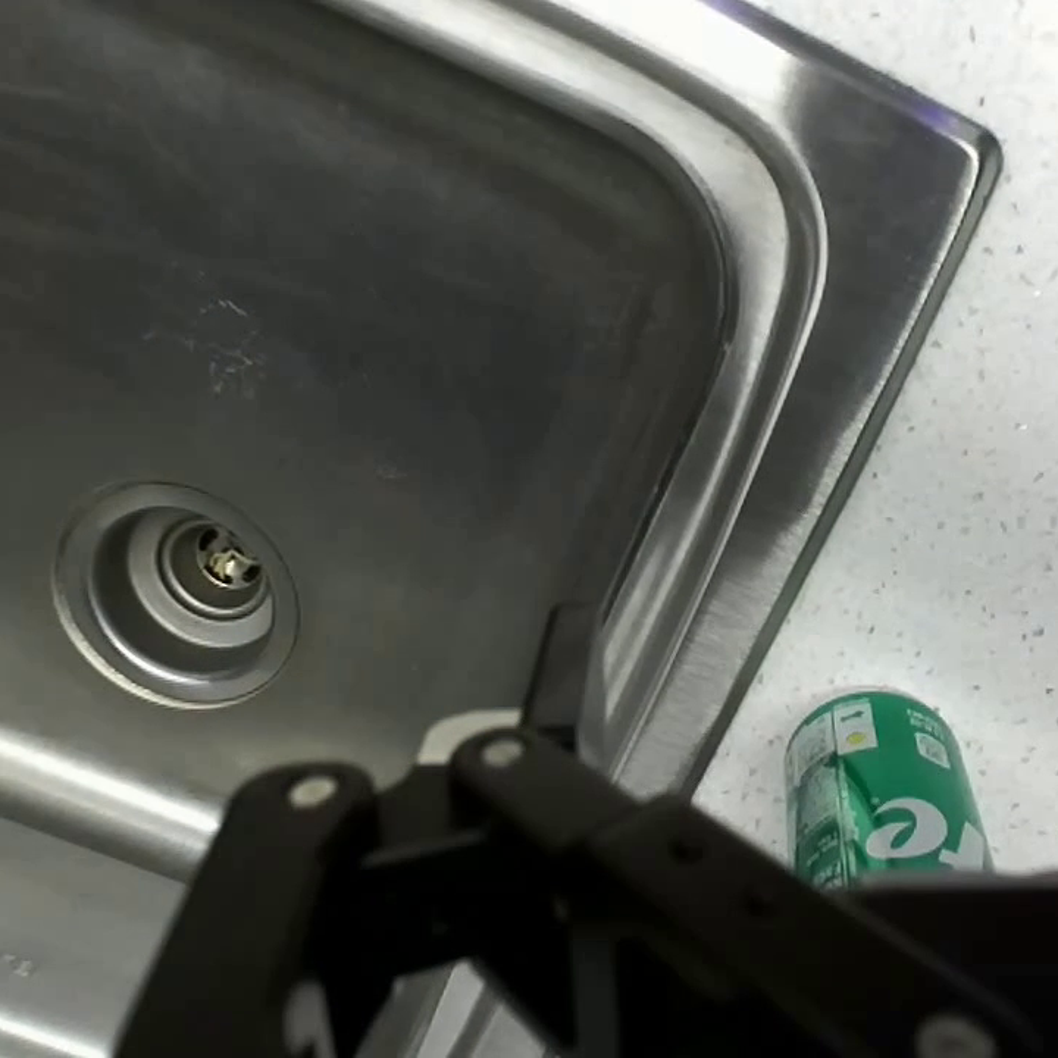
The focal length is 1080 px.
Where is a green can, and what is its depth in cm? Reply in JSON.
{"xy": [891, 739], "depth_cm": 33.3}
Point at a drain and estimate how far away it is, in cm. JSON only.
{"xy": [172, 589], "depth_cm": 50.0}
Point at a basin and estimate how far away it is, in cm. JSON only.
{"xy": [335, 328], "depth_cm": 43.6}
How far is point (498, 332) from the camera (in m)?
0.432
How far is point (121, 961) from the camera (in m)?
0.487
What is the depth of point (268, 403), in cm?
45.1
